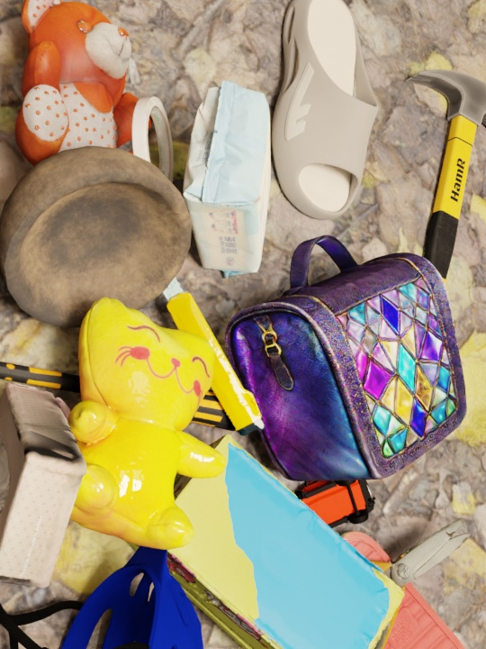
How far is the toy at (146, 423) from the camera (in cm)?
67.0
